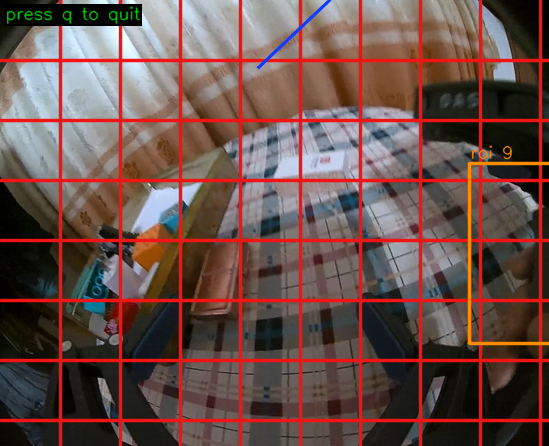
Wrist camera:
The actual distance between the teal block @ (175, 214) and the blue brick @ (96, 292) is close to 0.15 m.
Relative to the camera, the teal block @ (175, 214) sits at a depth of 0.23 m.
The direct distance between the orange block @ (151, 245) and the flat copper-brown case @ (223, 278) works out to 0.09 m.
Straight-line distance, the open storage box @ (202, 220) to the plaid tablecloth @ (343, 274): 0.15 m.
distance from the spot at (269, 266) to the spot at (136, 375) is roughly 0.14 m
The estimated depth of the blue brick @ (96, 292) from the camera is 0.19 m.
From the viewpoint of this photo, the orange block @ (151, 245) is 0.19 m away.
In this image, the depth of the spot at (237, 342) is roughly 0.14 m.
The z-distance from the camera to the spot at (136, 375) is 0.05 m.
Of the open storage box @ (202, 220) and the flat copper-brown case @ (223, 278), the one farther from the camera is the open storage box.
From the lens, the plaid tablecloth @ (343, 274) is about 0.14 m away.
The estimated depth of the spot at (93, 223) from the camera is 0.69 m.
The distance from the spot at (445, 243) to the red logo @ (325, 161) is 0.14 m.
